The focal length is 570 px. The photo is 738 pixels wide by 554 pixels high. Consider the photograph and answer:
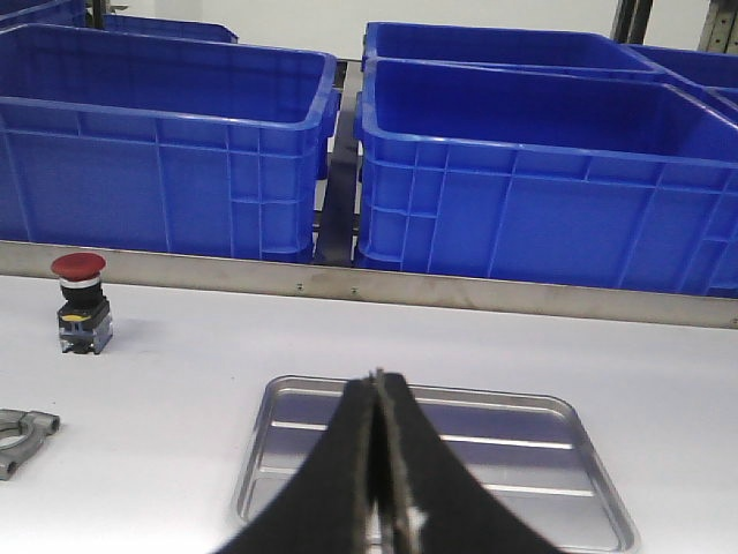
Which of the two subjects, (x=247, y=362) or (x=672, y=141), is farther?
(x=672, y=141)

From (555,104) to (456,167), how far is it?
362 millimetres

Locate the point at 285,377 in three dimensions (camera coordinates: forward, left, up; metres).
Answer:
(0.443, 0.062, -0.089)

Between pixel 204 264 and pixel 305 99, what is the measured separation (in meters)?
0.332

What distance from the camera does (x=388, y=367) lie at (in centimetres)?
48.9

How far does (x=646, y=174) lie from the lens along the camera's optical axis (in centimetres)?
53.6

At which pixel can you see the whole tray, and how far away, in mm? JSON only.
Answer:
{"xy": [507, 464], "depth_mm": 388}

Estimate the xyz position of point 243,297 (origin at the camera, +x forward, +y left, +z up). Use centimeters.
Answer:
(58.3, 12.5, -3.4)

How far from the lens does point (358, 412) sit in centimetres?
9.6

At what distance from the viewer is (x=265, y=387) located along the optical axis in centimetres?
43.7

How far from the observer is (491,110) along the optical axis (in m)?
0.822

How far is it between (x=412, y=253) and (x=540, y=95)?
0.375m

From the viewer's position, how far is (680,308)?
606mm

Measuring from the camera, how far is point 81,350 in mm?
467

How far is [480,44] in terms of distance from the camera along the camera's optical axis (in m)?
1.085

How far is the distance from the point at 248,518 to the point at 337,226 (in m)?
0.390

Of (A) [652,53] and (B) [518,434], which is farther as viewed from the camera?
(A) [652,53]

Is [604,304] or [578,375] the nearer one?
[578,375]
